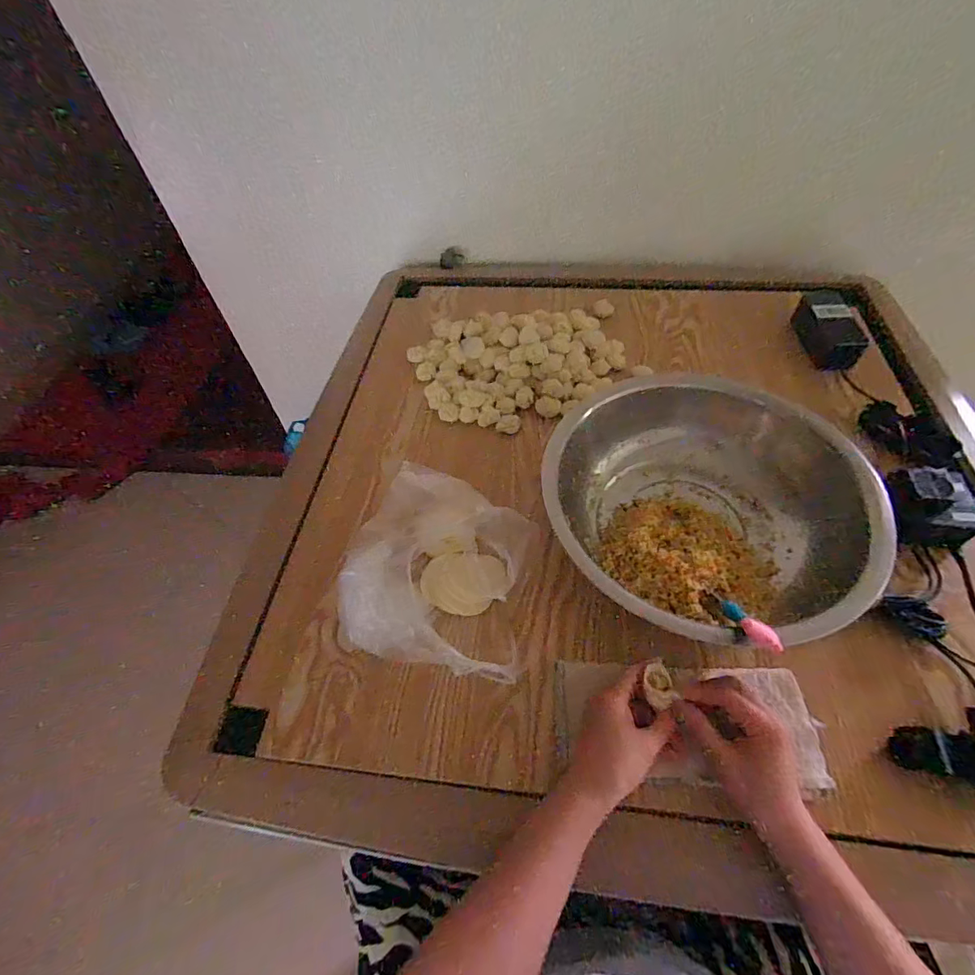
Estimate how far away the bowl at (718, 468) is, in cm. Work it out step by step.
Endpoints: (545, 510), (892, 510)
Real size ~ 37.6 cm
Size in the image = 892 - 545 = 347 px
Focal length ~ 490 px
Depth = focal length * real size / size in the image = 490 * 37.6 / 347 = 53.1 cm
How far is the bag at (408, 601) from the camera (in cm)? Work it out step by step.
Endpoints: (349, 548), (515, 585)
Real size ~ 17.7 cm
Size in the image = sqrt((515 - 349)**2 + (585 - 548)**2) = 170 px
Depth = focal length * real size / size in the image = 490 * 17.7 / 170 = 51.0 cm
